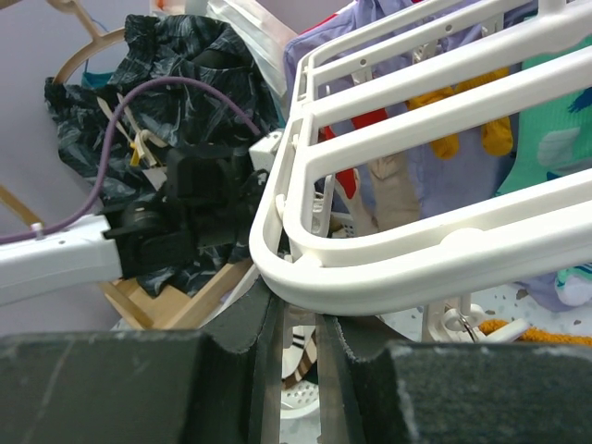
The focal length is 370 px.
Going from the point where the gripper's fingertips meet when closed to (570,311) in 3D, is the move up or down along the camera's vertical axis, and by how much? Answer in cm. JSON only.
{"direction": "down", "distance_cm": 10.4}

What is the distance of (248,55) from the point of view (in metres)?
0.467

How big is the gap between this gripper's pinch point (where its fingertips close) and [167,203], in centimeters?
29.6

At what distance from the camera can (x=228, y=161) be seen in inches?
15.34

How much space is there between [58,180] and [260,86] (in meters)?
0.431

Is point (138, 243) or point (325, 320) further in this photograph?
point (138, 243)

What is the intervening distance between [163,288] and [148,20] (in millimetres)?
527

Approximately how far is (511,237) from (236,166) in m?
0.344

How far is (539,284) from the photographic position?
550 mm

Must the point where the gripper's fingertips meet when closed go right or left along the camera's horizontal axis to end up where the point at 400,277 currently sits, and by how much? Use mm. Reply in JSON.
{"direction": "right", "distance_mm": 26}

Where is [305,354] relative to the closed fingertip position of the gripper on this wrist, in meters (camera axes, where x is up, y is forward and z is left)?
(-0.181, 0.420, -0.005)

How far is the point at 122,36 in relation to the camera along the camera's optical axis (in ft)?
1.701

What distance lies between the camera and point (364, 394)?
1.92 inches

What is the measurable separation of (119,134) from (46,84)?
0.437 ft

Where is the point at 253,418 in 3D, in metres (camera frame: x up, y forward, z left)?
(-0.033, 0.062, 0.009)

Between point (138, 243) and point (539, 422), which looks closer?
point (539, 422)

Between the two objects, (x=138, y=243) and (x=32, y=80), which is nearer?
(x=138, y=243)

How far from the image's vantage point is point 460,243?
92mm

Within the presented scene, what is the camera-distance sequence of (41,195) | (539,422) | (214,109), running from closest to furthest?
(539,422) < (214,109) < (41,195)

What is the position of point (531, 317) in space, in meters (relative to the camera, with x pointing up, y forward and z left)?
(-0.134, 0.536, -0.340)

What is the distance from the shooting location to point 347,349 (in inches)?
2.64

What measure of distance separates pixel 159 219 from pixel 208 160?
3.19 inches

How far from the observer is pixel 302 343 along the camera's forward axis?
58.1 cm

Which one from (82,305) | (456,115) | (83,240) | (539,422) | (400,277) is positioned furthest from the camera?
(82,305)

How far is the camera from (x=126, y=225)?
0.368 m

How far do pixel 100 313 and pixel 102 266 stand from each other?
562 millimetres

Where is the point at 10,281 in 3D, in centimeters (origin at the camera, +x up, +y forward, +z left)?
(-4.8, 31.8, 25.9)
